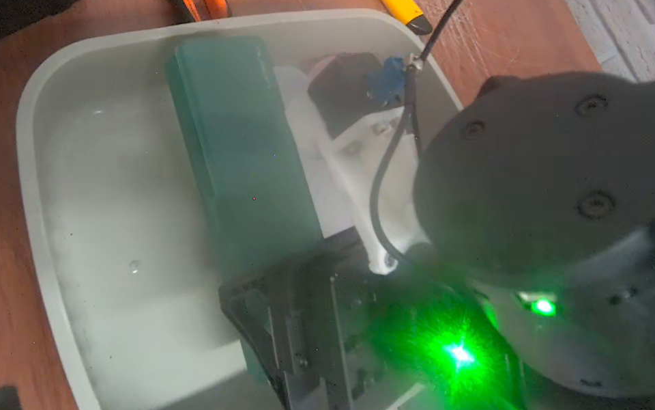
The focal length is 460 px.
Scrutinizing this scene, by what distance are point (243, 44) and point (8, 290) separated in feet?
0.647

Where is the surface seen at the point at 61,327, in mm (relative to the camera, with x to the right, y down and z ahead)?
(-129, 56, 210)

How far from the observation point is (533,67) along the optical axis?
0.640m

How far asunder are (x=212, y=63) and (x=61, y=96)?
10.1cm

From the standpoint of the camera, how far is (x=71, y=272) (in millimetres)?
267

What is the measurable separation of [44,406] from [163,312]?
80 millimetres

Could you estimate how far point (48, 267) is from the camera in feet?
0.694

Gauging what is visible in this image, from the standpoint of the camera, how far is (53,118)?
0.859 feet

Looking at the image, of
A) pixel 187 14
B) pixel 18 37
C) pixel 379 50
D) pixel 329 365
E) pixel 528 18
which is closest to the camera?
pixel 329 365

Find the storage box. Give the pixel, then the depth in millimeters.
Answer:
[31,115], 222 millimeters

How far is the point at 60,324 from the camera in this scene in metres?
0.210

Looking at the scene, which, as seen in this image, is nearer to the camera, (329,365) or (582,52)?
(329,365)

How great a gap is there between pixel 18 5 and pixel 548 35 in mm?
673

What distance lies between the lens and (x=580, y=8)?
773 millimetres

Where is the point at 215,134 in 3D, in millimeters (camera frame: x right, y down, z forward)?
(-61, -35, 239)

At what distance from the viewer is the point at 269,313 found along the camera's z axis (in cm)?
20.5

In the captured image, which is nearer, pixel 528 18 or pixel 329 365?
pixel 329 365

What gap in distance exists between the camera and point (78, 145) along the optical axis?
0.286m
